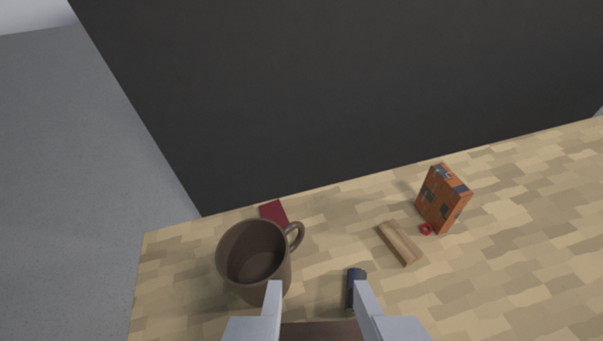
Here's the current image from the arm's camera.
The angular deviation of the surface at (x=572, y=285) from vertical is 90°.
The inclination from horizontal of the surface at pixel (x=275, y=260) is 0°.
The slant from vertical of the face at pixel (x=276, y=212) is 90°.
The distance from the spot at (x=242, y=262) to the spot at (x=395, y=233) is 22.4cm.
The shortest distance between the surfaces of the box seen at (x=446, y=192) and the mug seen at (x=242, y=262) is 18.9cm.
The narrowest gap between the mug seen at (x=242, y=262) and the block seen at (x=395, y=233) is 11.2cm.
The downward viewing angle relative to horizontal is 47°.
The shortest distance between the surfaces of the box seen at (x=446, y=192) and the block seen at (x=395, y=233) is 4.6cm.
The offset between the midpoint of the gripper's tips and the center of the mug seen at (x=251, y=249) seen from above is 12.0cm.
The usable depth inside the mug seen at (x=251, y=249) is 8.2cm.
